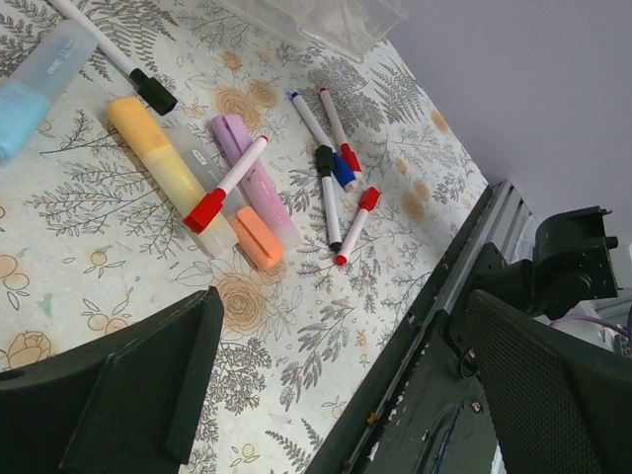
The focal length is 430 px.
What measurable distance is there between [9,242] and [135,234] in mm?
62

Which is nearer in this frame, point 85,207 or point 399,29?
point 85,207

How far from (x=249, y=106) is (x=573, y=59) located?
49.9cm

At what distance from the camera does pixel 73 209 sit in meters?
0.250

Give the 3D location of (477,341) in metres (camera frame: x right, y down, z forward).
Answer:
(0.052, 0.033, 0.132)

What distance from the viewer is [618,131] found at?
597 mm

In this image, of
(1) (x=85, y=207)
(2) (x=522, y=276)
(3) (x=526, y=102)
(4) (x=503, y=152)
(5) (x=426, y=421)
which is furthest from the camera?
(4) (x=503, y=152)

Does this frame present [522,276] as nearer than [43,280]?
No

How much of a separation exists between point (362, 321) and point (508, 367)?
0.250m

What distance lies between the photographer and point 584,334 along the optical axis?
59.1 cm

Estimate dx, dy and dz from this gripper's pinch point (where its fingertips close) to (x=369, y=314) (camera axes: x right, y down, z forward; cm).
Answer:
(3.8, 4.6, 21.3)

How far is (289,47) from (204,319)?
15.66 inches

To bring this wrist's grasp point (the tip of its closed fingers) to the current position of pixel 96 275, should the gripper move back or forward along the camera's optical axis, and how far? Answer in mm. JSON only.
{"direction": "forward", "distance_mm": 93}

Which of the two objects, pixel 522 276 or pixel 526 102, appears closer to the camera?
pixel 522 276

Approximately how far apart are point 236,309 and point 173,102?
0.155m

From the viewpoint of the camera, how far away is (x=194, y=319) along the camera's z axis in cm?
12.4

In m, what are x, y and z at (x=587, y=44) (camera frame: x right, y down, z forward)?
(0.384, -0.272, 0.571)

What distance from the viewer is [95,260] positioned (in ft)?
0.804

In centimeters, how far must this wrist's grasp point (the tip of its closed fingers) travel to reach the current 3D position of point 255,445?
15.5

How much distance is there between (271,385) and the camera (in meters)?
0.277

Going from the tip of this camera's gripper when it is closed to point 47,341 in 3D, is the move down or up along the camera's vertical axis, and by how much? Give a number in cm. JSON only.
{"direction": "down", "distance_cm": 3.1}

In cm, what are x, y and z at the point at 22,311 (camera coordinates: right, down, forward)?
(-14.2, 3.6, 21.5)

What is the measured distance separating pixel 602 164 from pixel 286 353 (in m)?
0.605

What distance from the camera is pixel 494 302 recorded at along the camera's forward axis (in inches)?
4.77

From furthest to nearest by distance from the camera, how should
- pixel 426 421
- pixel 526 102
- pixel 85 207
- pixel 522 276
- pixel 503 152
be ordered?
1. pixel 503 152
2. pixel 526 102
3. pixel 522 276
4. pixel 426 421
5. pixel 85 207

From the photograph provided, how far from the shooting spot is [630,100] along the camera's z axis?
572 mm

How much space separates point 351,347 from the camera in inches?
13.12
